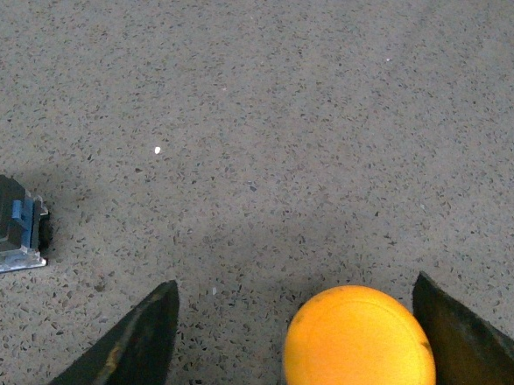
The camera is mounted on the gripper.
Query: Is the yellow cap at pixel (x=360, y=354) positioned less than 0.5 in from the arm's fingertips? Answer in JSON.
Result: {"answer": false}
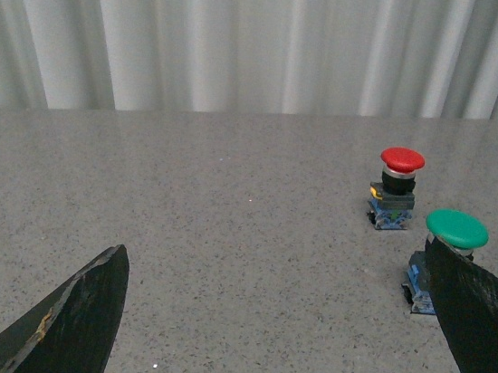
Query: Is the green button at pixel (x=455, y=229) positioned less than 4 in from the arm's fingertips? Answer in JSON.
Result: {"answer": false}
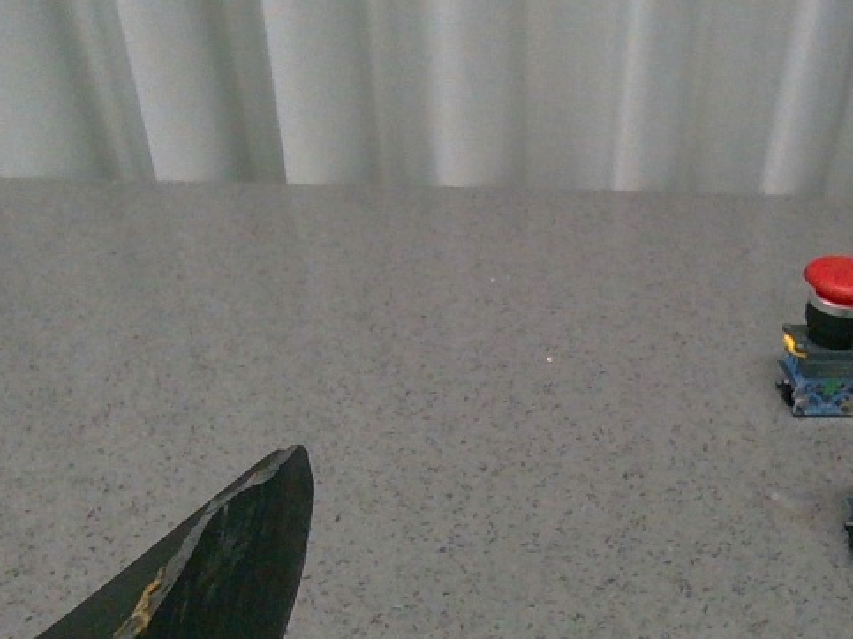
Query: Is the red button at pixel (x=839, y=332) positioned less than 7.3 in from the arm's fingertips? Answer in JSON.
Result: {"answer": false}
